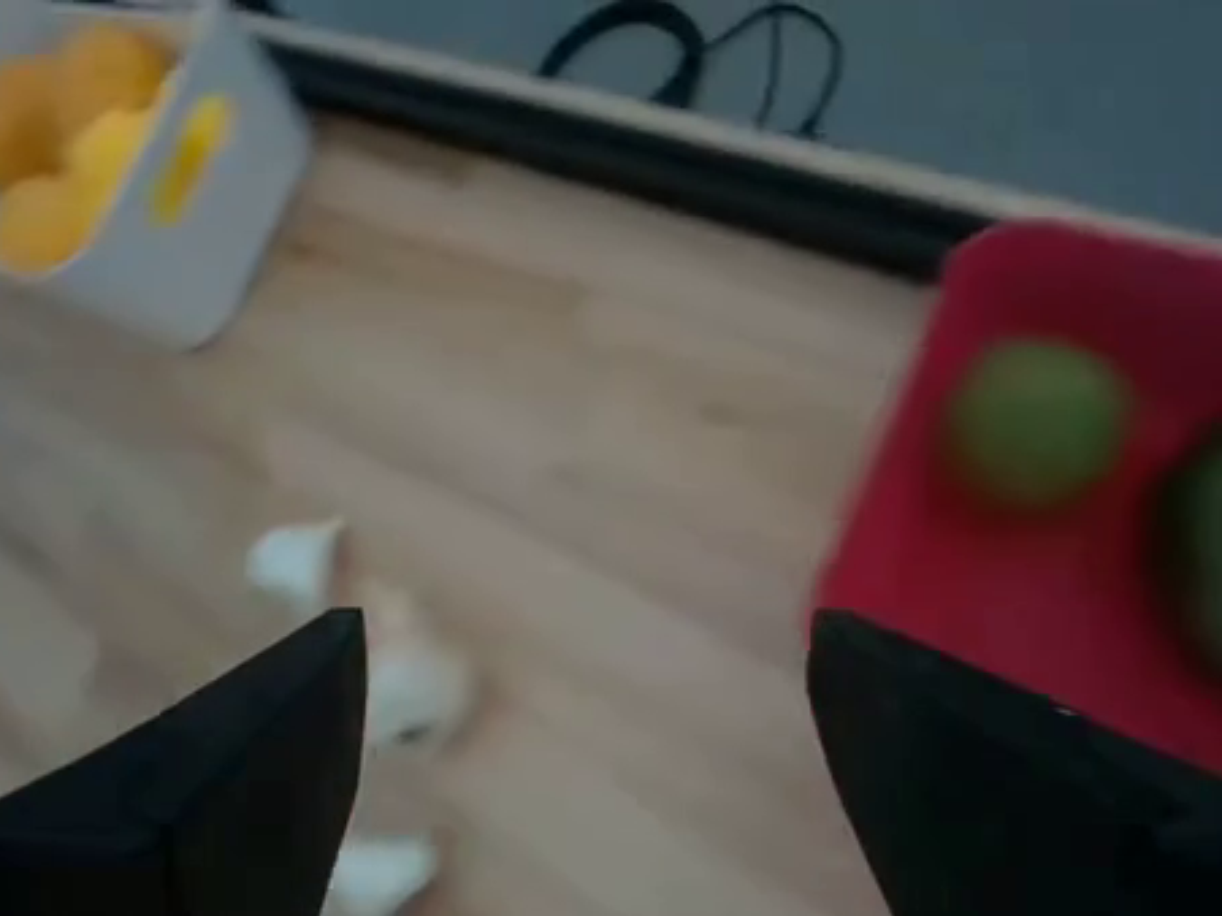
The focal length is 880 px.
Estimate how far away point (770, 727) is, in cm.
26.5
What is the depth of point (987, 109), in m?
0.917
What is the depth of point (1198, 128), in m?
0.841
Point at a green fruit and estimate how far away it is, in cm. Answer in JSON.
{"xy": [1039, 407], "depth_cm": 21.1}
